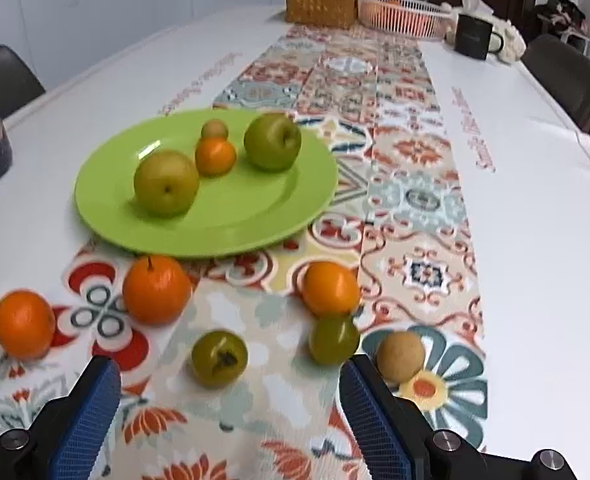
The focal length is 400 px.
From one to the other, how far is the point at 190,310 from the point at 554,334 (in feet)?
0.859

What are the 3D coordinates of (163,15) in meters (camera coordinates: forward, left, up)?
(1.584, 0.574, 1.069)

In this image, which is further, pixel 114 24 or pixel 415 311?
pixel 114 24

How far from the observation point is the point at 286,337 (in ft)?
0.759

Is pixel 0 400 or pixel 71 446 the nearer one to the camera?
pixel 71 446

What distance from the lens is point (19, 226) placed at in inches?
11.25

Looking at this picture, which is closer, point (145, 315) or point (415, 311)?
point (145, 315)

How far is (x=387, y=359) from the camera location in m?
0.204

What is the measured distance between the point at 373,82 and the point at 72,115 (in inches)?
17.26

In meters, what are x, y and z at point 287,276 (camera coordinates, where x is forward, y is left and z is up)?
(0.266, 0.005, -0.024)

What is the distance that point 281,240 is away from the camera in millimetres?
293

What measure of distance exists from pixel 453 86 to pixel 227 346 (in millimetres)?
611

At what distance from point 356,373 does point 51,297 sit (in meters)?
0.222

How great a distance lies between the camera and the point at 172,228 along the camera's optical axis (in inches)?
11.09

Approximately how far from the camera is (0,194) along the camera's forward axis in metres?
0.319

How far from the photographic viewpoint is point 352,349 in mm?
207

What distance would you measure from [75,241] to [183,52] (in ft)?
1.720

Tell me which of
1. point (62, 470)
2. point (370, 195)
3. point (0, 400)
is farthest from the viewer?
point (370, 195)

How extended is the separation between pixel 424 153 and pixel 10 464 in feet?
1.417

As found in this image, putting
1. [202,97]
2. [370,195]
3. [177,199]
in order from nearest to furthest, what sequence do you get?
[177,199] < [370,195] < [202,97]

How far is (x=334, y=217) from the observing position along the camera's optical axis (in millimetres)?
318

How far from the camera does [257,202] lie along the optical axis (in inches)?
12.41

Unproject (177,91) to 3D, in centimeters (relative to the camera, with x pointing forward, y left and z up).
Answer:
(50.8, 15.7, 20.8)
